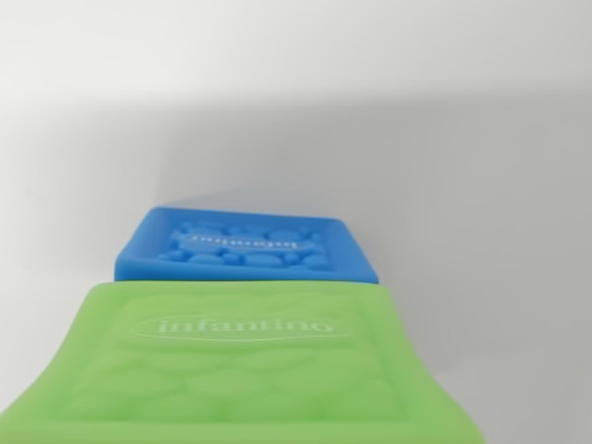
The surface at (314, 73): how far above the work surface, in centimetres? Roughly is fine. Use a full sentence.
Measured up from the work surface, the surface at (314, 73) is at 0 cm.

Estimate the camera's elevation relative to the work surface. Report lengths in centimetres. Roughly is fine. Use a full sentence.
The camera is 17 cm above the work surface.

